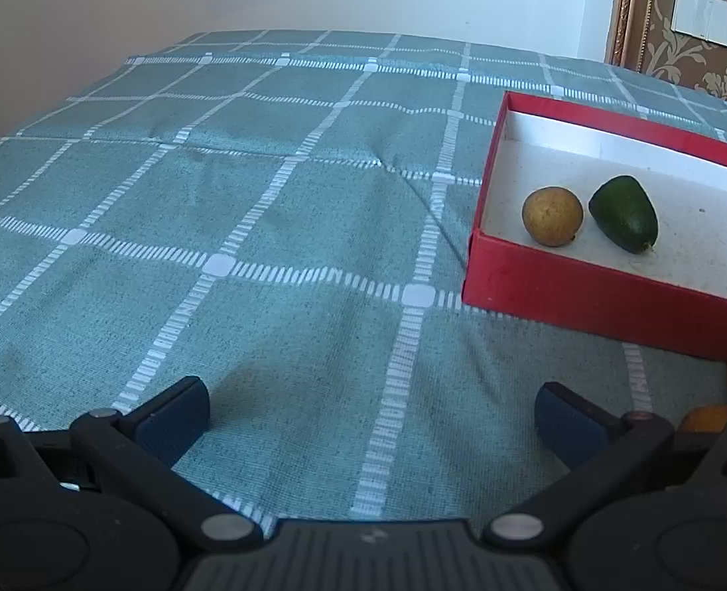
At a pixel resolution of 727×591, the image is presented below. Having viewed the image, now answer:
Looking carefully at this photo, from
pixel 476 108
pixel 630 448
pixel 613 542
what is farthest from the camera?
pixel 476 108

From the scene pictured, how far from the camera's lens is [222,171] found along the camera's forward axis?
0.275m

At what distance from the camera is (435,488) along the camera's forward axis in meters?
0.135

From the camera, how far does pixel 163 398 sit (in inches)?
4.83

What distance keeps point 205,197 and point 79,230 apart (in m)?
0.072

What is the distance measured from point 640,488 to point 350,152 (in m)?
0.258

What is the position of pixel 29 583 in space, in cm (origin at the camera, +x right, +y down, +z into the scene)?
(-3.9, 3.5, 4.1)

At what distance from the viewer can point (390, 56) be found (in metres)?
0.482

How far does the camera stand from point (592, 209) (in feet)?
0.746

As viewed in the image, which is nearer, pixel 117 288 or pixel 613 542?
pixel 613 542

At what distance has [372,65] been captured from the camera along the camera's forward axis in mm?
443

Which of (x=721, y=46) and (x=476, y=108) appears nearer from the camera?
(x=476, y=108)

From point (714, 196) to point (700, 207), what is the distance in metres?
0.029

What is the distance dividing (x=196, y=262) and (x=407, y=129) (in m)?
0.185

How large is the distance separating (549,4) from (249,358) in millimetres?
841

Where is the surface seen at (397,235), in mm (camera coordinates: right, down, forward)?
(16, -28, 230)

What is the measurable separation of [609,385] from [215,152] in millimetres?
258

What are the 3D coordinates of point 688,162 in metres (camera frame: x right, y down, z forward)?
(0.226, -0.089, 0.280)

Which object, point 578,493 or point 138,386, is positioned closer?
point 578,493

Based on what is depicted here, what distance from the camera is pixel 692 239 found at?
0.231m

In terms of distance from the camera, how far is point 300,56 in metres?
0.459

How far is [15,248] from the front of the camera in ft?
0.710

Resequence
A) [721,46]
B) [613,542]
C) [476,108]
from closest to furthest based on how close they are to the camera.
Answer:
[613,542]
[476,108]
[721,46]
